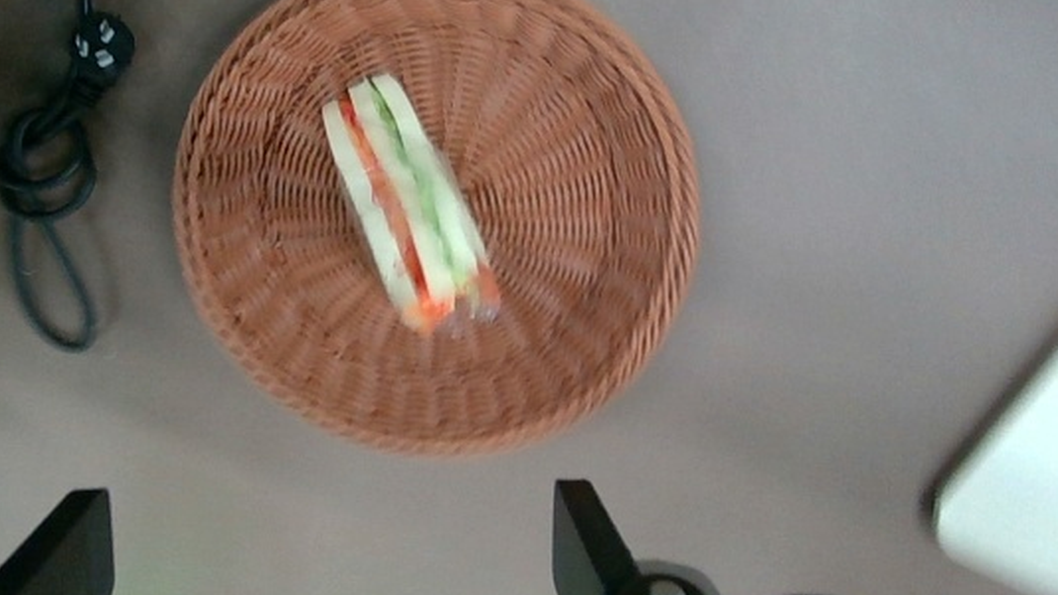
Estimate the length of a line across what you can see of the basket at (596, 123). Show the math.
Actual size ≈ 29.6 cm
Edge pixels: (173, 204), (699, 204)
Size in the image = 699 − 173 = 526 px
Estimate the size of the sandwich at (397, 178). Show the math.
Actual size ≈ 13.9 cm
Edge pixels: (359, 83), (452, 312)
Size in the image = √((452 − 359)² + (312 − 83)²) = 247 px
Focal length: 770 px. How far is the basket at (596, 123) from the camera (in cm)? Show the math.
Depth = focal length × actual size ÷ size in the image = 770 × 29.6 ÷ 526 = 43.3 cm
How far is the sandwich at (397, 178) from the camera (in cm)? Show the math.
Depth = focal length × actual size ÷ size in the image = 770 × 13.9 ÷ 247 = 43.3 cm
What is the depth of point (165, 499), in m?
0.55
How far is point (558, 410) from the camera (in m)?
0.46
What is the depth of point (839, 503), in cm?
52.2
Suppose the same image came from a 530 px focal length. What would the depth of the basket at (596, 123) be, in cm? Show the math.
Depth = focal length × actual size ÷ size in the image = 530 × 29.6 ÷ 526 = 29.8 cm
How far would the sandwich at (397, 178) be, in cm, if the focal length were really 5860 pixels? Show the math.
Depth = focal length × actual size ÷ size in the image = 5860 × 13.9 ÷ 247 = 329.8 cm
